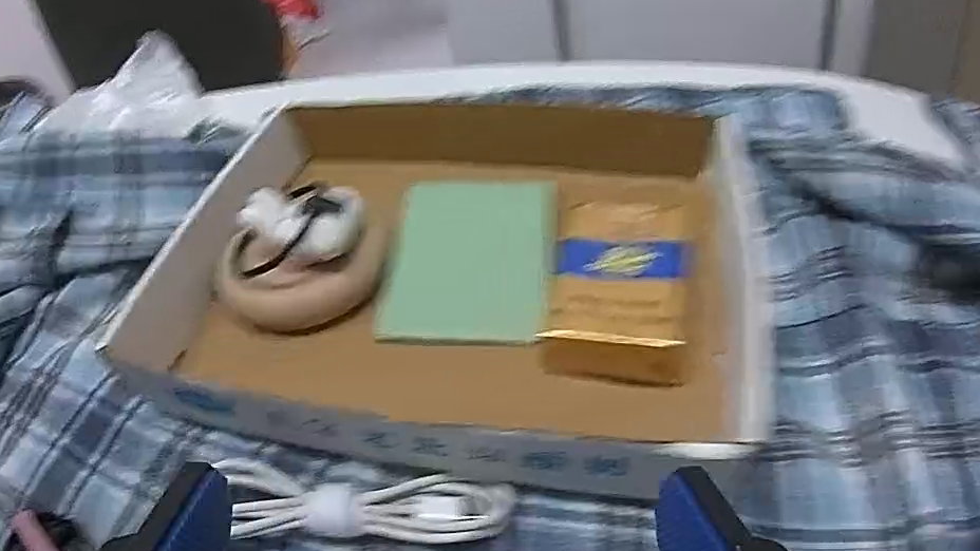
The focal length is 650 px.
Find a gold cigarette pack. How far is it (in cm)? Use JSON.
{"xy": [618, 315], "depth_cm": 23.3}
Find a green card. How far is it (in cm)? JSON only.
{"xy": [471, 253], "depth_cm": 29.1}
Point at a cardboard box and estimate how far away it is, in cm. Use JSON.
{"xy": [664, 157], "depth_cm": 30.3}
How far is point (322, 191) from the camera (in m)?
0.282
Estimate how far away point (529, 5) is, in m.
1.293
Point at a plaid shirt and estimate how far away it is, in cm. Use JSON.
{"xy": [976, 449], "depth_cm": 18.6}
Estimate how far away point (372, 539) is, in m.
0.212
